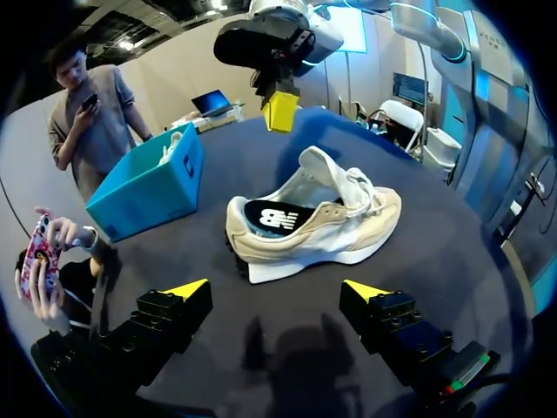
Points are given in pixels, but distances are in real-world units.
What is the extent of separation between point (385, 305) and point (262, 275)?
20.7cm

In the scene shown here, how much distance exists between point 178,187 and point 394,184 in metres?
0.489

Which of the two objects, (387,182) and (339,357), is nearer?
(339,357)

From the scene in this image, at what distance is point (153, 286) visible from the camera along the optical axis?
0.889ft

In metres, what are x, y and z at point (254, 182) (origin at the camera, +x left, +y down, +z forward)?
(0.055, -0.076, 0.448)

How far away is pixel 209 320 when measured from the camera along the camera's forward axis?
0.738ft

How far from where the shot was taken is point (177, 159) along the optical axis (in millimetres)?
355

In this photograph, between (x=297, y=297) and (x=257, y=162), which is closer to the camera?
(x=297, y=297)

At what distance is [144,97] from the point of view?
1.631 m

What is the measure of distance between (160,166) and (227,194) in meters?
0.176

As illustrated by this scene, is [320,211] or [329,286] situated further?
[329,286]

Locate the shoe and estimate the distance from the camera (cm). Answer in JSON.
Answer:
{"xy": [313, 218], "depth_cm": 19.7}

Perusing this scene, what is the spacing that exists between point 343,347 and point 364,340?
159mm

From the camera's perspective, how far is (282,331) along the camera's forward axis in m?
0.205

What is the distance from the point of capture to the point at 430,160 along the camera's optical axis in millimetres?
1464

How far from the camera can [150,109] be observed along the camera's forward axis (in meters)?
1.781

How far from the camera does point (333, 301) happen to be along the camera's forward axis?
0.224 metres

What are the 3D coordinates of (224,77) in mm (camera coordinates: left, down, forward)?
(637, -1640, 1709)
